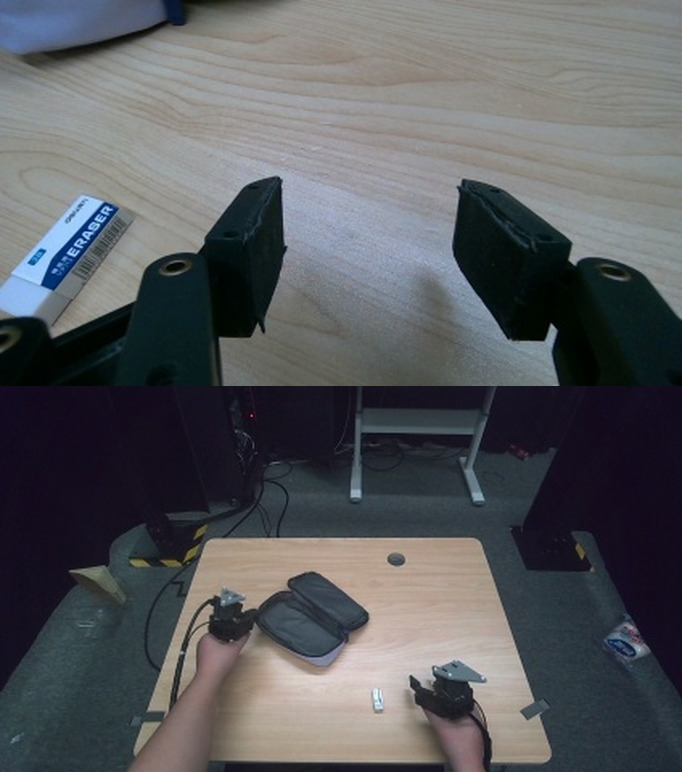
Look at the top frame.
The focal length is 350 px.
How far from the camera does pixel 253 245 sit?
0.231ft

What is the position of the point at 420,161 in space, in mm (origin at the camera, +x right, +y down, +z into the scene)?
(33, -13, 145)

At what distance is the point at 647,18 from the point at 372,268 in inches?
8.53

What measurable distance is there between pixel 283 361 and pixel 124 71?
17.2cm

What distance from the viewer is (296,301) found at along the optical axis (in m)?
0.115

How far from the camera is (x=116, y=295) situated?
118 millimetres

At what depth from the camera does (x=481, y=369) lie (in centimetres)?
10.2

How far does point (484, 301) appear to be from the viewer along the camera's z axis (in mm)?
84

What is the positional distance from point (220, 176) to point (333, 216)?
0.167 feet

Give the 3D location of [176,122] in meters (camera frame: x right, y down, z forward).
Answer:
(-0.077, -0.033, 0.163)

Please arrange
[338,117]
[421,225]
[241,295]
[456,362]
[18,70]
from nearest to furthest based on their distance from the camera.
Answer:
[241,295] < [456,362] < [421,225] < [338,117] < [18,70]

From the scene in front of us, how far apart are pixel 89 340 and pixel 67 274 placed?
0.069 meters

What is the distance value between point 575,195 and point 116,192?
182mm

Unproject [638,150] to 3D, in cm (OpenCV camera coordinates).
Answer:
(12.4, -1.8, 14.5)

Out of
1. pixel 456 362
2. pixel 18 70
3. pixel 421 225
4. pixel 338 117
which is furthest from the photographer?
pixel 18 70

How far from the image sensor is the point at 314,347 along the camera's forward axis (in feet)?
0.352

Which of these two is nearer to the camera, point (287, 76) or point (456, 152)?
point (456, 152)

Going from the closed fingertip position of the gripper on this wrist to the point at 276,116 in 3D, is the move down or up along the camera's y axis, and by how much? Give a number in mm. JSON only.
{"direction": "up", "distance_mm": 42}

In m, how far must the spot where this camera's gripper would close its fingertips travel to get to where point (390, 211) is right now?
0.023

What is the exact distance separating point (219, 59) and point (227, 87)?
25 millimetres

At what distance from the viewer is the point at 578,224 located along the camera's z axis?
0.127 meters

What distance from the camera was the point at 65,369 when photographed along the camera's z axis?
0.057 metres

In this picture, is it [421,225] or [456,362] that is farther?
[421,225]

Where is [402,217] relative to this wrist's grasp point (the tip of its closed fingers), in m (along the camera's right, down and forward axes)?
(0.015, 0.003, 0.019)

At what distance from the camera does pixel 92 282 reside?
121mm

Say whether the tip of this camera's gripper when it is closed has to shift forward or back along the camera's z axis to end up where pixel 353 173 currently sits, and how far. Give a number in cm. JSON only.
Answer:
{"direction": "forward", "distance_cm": 3.1}

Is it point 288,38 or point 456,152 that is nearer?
point 456,152
